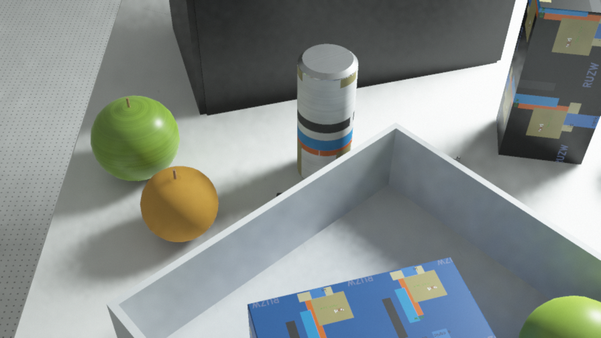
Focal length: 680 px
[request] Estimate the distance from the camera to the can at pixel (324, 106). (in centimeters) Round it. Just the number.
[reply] 59
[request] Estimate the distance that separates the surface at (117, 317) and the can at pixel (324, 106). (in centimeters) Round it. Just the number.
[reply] 25
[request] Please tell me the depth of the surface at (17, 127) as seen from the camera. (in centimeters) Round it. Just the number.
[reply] 181
